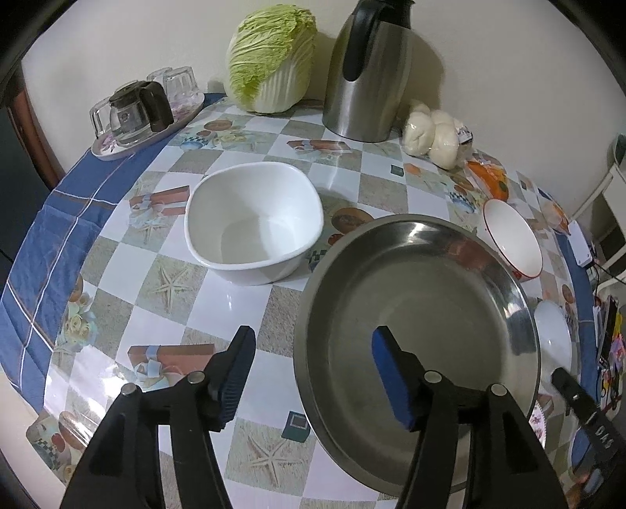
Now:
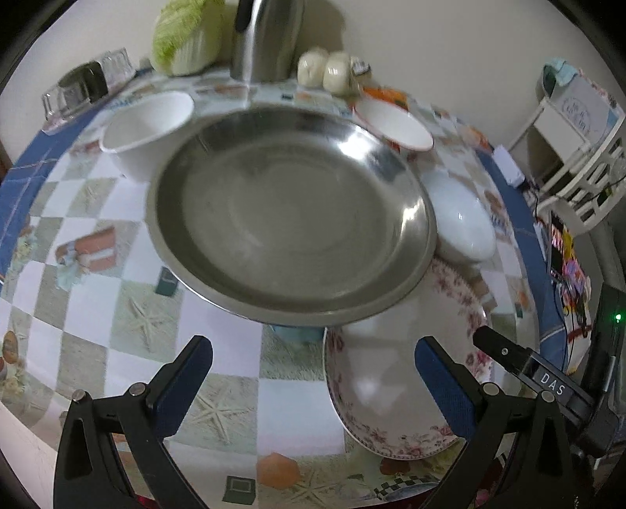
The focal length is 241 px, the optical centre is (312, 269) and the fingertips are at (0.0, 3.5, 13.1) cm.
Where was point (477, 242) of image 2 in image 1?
[559, 361]
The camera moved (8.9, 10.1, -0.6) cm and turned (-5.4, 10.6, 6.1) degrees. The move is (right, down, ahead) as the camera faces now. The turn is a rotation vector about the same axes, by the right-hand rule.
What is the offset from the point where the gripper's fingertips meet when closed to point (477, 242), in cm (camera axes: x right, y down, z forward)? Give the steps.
Match in image 1: (559, 361)
Lens distortion: too large to triangulate
Depth ≈ 22.8 cm
Right of the camera ≈ 19.1 cm
Down from the camera ≈ -3.1 cm
From the fingertips = (right, down, depth) − fingertips = (19.1, -3.1, 22.8) − (0.0, 3.5, 13.1) = (19.1, -6.6, 9.7) cm
Between the fingers? no
